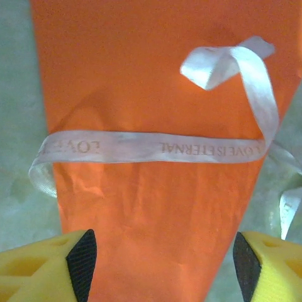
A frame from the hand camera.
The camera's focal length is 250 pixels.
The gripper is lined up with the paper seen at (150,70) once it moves fifteen millimetres left and twenty-eight millimetres up.
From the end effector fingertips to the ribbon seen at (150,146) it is one hundred thirty-one millimetres.
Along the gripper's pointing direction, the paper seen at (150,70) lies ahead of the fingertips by one hundred fifty-nine millimetres.
